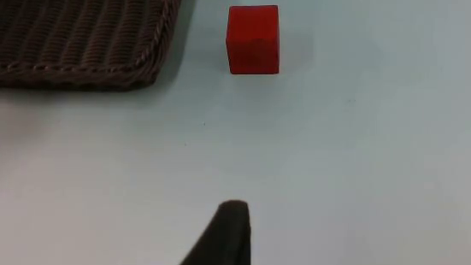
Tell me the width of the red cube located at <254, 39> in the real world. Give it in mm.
It measures about 49 millimetres.
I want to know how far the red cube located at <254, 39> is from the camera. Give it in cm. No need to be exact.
Depth: 48 centimetres.
